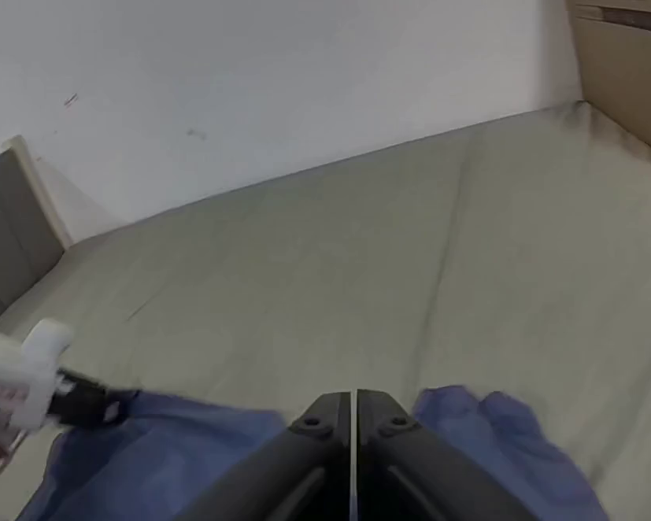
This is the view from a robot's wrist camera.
The depth at the spot at pixel (449,89) is 0.92 meters.
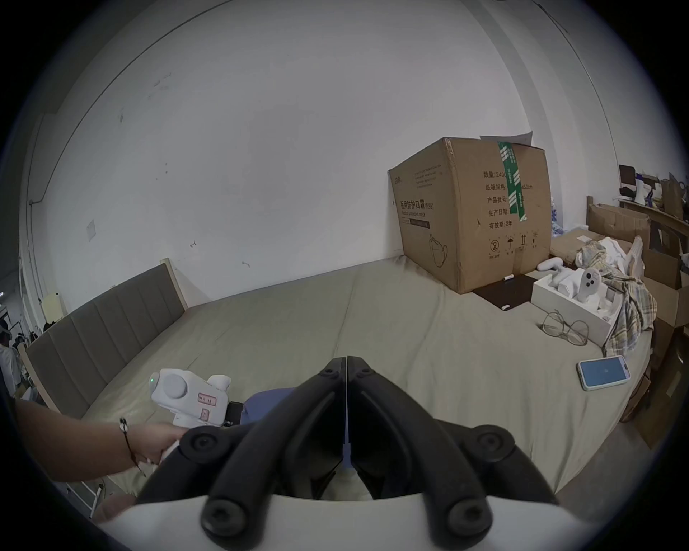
The depth at the spot at pixel (242,314) is 0.84 meters.
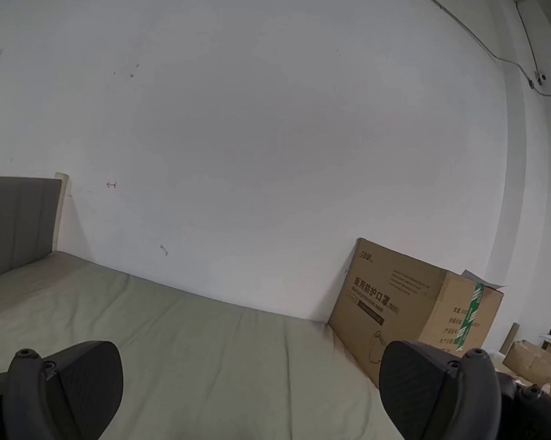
The depth at the spot at pixel (217,203) is 1.10 meters.
